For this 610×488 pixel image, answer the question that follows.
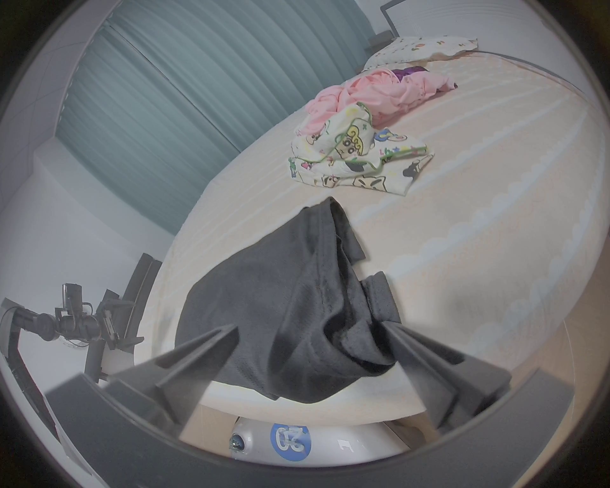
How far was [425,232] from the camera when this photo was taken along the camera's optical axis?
123 mm

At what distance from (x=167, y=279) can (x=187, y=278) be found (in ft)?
0.822

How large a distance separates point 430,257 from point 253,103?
1688mm

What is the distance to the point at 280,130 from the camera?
78.7cm

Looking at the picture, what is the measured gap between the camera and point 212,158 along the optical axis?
141.6 centimetres

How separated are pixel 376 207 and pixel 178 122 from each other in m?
1.916

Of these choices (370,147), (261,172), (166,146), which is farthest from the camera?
(166,146)

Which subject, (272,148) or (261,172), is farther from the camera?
(272,148)

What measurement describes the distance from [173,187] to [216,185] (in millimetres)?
1180

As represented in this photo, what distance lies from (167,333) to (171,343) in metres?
0.055

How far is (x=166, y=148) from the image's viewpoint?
1.217 meters

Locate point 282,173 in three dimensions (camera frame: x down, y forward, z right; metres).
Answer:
(-0.166, 0.367, -0.051)

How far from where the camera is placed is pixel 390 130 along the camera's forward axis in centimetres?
23.4

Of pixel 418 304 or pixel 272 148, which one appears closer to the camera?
pixel 418 304

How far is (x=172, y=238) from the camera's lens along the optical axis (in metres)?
2.014

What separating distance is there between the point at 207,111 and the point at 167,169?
780mm

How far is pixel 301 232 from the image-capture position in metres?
0.181

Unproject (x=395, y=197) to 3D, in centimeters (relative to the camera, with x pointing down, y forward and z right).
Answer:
(-5.2, 16.1, 9.9)

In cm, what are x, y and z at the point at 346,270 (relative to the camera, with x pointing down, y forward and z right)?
(2.0, 12.6, 3.3)

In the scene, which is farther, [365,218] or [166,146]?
[166,146]

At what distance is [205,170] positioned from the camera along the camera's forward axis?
149.1 centimetres

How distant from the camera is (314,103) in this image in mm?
266

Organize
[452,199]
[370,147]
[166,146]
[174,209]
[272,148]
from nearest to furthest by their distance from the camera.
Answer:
[452,199] → [370,147] → [272,148] → [166,146] → [174,209]
